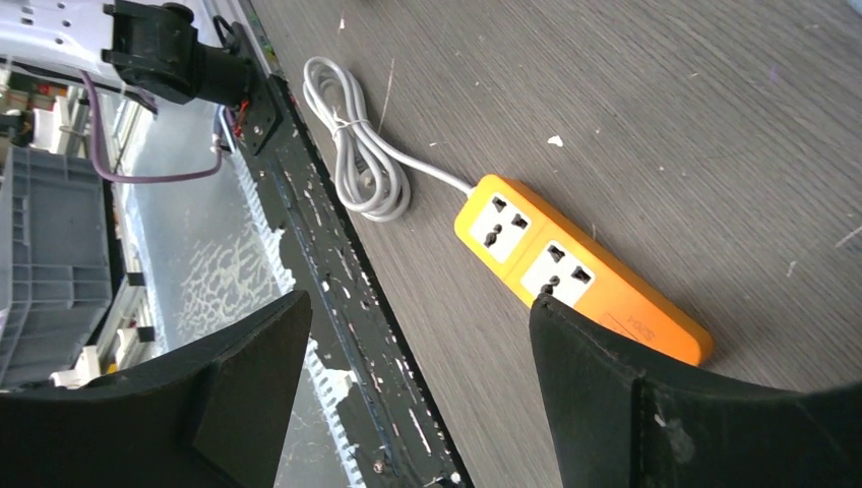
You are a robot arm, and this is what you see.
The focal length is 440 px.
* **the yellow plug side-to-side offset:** 3 inches right.
